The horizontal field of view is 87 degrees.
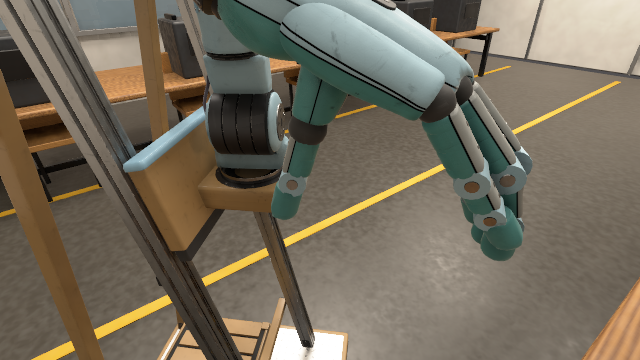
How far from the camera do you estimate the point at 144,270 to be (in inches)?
79.29

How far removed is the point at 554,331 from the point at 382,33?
2.00 meters

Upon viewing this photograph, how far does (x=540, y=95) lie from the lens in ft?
15.41

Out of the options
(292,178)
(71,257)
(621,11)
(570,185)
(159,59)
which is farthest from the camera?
(621,11)

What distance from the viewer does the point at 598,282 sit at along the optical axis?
1.86 metres

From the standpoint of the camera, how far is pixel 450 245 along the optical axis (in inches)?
84.21

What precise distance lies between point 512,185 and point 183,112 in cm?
323.3

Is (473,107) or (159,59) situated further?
(159,59)

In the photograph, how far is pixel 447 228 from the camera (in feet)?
7.49

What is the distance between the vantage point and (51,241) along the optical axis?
2.142ft

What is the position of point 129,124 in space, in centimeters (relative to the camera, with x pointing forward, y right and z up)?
(409.9, -231.3, 67.4)

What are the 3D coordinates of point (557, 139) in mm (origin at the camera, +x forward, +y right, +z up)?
(3453, 2429, 414)

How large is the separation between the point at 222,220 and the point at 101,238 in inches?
31.29

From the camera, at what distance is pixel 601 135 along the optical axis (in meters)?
3.51

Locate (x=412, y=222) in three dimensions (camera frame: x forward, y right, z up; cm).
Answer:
(234.7, 64.3, -29.5)

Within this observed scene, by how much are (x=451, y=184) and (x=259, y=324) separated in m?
2.02

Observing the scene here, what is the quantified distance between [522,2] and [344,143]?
207.86 inches

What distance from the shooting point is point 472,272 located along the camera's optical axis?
6.369 feet

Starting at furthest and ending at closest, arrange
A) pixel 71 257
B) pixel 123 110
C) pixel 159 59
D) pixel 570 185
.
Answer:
1. pixel 123 110
2. pixel 570 185
3. pixel 71 257
4. pixel 159 59

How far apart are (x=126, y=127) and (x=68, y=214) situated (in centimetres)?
178.6

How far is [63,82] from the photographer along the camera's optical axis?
44.8 centimetres

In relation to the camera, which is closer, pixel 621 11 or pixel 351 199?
pixel 351 199

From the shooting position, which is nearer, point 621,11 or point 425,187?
point 425,187
